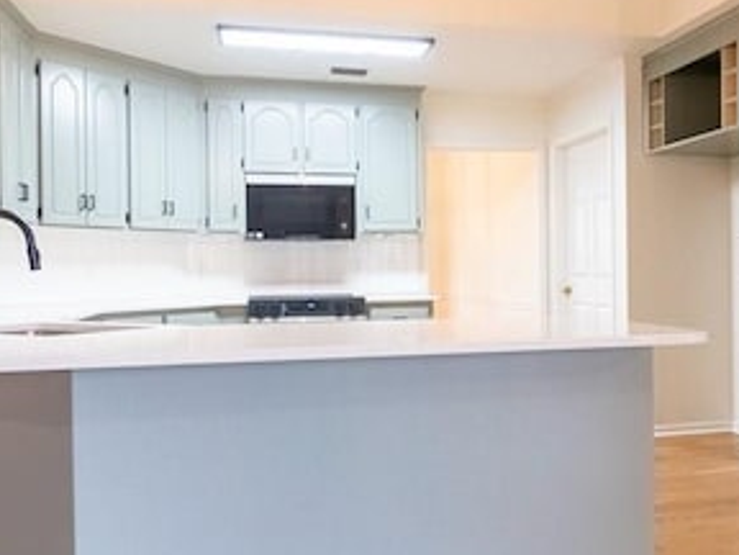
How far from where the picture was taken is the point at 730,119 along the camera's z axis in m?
4.09

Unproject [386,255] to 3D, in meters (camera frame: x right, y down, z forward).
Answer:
(0.15, -0.17, 5.97)

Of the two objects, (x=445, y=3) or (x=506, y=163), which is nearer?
(x=445, y=3)

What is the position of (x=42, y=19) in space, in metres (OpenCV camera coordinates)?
(-1.63, -1.31, 4.15)

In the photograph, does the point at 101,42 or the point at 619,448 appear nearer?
the point at 619,448

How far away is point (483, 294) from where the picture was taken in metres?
6.94

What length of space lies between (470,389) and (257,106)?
372 cm

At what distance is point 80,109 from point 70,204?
563 mm

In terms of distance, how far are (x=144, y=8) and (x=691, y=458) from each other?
368cm

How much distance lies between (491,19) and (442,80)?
137 centimetres

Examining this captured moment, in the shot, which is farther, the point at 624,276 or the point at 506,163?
the point at 506,163

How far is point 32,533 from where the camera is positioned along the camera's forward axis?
2.19m

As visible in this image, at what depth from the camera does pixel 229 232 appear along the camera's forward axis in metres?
5.48

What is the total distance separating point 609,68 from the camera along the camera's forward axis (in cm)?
484

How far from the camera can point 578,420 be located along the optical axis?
90.6 inches

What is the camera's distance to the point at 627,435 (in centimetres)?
233

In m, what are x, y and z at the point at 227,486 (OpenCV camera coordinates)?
(-0.37, 0.55, 2.14)

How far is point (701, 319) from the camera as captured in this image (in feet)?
15.4

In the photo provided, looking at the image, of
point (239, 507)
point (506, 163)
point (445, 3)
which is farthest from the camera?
point (506, 163)

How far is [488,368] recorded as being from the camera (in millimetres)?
2258

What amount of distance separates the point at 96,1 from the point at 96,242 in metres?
1.88

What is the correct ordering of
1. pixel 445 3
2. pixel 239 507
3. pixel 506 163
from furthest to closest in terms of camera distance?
1. pixel 506 163
2. pixel 445 3
3. pixel 239 507

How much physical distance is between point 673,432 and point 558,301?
1435 mm
